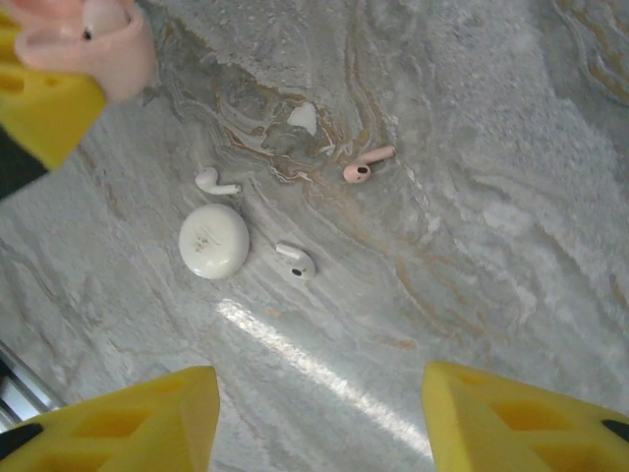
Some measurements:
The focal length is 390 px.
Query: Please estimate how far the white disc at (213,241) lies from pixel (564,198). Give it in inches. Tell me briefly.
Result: I'd say 7.8 inches.
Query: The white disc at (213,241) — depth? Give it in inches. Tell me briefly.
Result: The white disc at (213,241) sits about 9.6 inches away.
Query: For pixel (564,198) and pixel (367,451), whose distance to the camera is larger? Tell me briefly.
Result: Pixel (367,451) sits farther back.
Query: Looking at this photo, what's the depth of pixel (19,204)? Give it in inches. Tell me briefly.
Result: Around 13.5 inches.
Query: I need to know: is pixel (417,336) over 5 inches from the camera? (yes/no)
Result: yes
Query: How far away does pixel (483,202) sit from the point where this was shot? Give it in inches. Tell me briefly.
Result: Approximately 8.1 inches.
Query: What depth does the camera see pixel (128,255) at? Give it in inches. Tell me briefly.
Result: 11.6 inches.
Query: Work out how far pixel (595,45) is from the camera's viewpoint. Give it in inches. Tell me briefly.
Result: Roughly 7.4 inches.
